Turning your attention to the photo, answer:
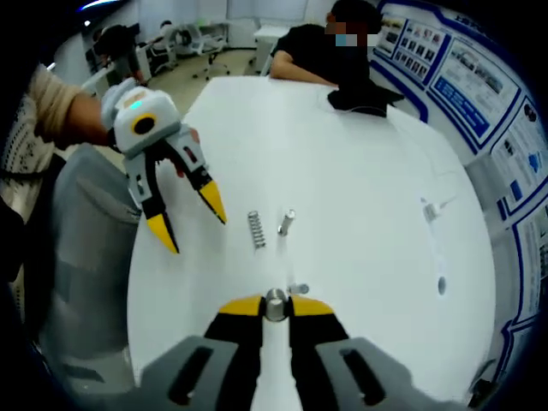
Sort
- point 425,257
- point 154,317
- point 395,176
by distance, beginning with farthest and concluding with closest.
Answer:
point 395,176 → point 425,257 → point 154,317

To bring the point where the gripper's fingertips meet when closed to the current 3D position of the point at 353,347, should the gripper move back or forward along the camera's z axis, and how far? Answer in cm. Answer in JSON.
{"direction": "back", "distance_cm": 7.8}

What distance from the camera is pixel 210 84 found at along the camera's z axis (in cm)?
45.4

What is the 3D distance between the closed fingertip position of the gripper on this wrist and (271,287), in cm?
10.7

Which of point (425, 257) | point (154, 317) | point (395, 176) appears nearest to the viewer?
point (154, 317)

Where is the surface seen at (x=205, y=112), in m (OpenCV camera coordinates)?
(-0.179, -0.246, 0.373)

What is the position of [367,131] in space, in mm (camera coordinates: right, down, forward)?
(249, -221, 416)

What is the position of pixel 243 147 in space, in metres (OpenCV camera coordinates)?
(-0.064, -0.123, 0.328)

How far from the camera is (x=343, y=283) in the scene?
23.6 centimetres

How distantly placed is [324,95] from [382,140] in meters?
0.236

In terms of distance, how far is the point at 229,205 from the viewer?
0.270 metres

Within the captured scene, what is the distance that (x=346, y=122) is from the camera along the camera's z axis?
0.419 m

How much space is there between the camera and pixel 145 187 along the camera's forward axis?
0.159m

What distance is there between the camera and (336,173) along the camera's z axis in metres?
0.326

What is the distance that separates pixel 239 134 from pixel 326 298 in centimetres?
33.8

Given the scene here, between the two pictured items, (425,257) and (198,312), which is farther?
(425,257)

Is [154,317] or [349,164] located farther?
[349,164]

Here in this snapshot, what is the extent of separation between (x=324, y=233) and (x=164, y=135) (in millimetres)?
258

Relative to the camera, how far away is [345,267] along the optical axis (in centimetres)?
24.7

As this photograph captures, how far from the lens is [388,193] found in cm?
32.5

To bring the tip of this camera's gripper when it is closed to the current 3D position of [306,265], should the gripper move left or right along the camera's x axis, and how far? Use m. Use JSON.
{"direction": "right", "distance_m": 0.038}

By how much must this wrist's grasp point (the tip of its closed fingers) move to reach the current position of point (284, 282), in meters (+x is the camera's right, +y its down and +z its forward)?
(0.006, 0.033, 0.104)

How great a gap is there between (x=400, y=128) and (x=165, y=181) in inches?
27.62

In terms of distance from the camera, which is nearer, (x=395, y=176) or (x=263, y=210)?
(x=263, y=210)

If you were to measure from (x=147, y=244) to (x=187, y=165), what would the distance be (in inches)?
5.94

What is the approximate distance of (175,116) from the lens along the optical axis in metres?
0.150

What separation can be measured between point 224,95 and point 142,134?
1.254ft
